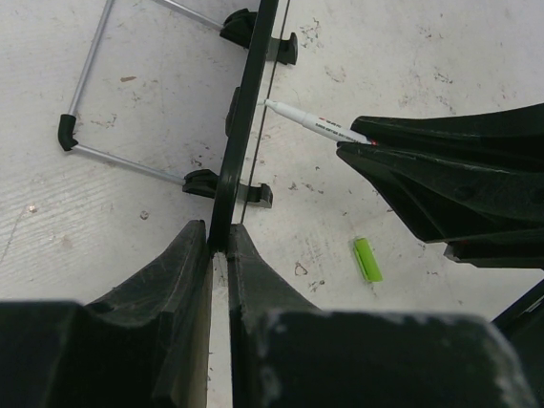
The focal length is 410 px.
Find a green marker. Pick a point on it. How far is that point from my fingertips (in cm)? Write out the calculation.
Where the fingertips would meet: at (218, 231), depth ≈ 14.9 cm
Green marker: at (370, 273), depth ≈ 37.7 cm
Forward = object depth − fingertip depth = 37.7 − 14.9 = 22.8 cm
Right of the fingertips ≈ 13.2 cm
Down from the fingertips ≈ 6.5 cm
Distance = √(forward² + right² + down²) = √(22.8² + 13.2² + 6.5²) = 27.1 cm
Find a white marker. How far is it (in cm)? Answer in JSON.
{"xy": [323, 126], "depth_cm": 26.4}
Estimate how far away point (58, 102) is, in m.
0.302
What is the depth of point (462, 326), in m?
0.035
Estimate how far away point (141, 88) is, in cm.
32.9
